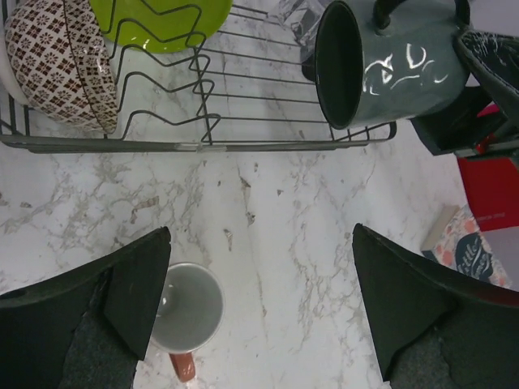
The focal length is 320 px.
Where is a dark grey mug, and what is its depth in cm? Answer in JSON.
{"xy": [388, 65], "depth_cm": 19.7}
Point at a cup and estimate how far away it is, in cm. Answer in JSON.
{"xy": [190, 312], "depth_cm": 29.7}
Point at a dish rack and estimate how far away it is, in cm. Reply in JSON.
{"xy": [244, 109], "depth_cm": 42.5}
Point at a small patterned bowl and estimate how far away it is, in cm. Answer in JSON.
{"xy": [57, 50], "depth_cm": 20.8}
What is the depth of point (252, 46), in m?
0.454
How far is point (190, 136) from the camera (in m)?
0.378
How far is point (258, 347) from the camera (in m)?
0.364
